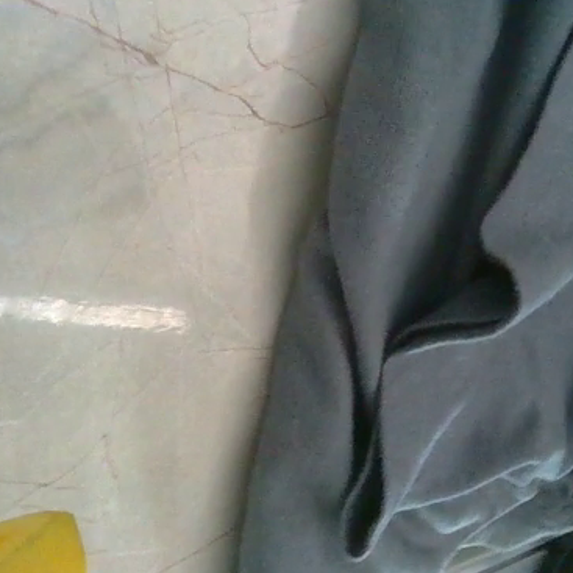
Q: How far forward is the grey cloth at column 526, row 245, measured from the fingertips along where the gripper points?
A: 71mm
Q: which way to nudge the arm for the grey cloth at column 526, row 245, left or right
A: right
